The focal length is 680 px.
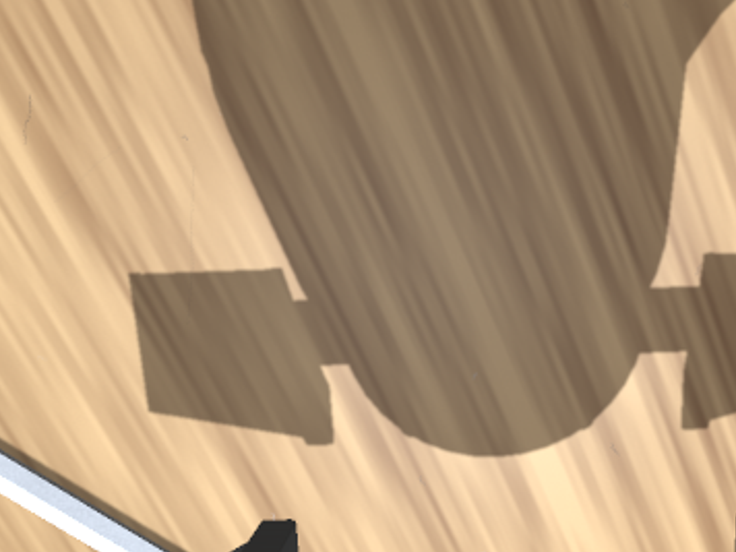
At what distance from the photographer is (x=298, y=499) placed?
0.17 meters

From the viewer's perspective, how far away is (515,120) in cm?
14.4

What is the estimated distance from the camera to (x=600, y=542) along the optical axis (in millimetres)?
164

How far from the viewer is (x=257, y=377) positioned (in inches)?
6.62

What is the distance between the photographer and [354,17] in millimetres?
145
